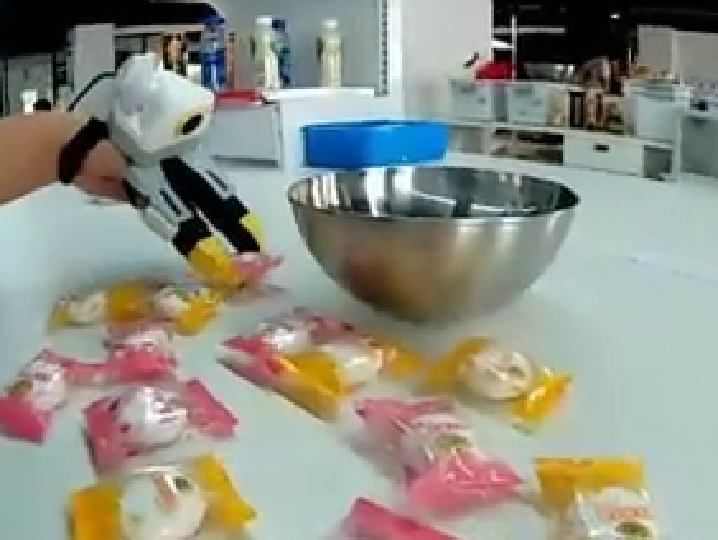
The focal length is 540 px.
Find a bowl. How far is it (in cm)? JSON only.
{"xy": [434, 243], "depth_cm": 28.6}
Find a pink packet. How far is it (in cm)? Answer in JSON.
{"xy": [451, 480], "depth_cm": 20.2}
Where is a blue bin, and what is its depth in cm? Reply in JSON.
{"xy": [344, 143], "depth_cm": 102.9}
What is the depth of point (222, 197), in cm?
45.5
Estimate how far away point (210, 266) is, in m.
0.416
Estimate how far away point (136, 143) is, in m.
0.390
